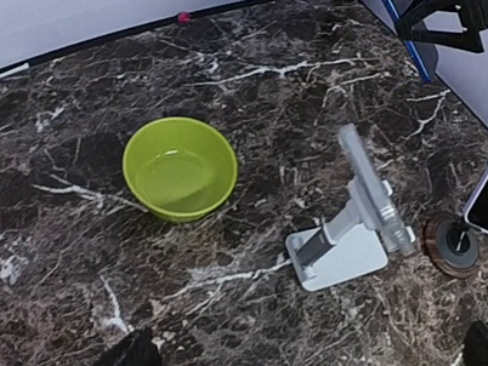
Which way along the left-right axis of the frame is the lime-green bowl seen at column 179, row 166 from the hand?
left
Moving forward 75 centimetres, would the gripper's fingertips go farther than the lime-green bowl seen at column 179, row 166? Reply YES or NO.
YES
